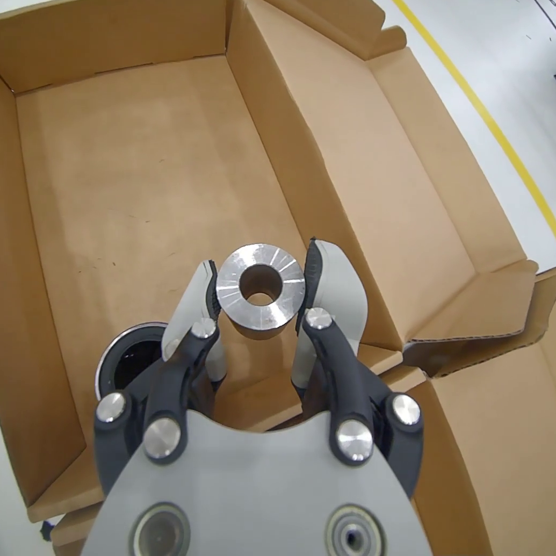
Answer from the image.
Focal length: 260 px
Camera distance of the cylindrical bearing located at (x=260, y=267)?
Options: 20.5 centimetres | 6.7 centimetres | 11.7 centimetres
11.7 centimetres

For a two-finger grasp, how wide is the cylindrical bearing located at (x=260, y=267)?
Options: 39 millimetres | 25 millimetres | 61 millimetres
39 millimetres

